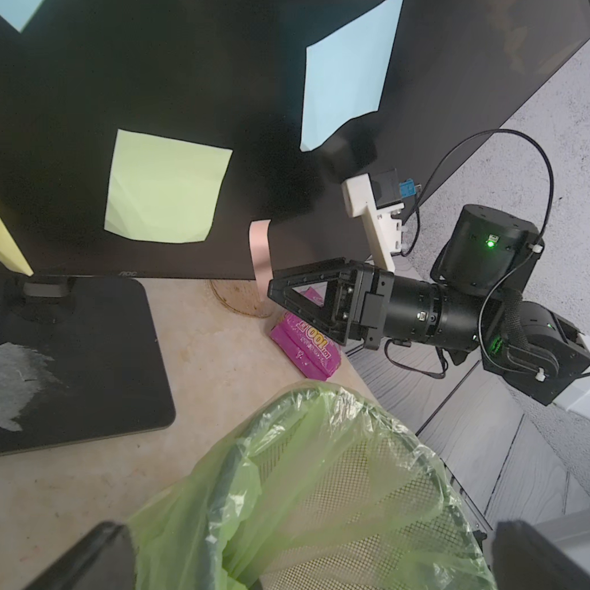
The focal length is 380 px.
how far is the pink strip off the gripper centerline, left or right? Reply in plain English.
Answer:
About 34 millimetres to the left, I think.
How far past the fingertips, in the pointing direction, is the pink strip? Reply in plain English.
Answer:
284 millimetres or so.
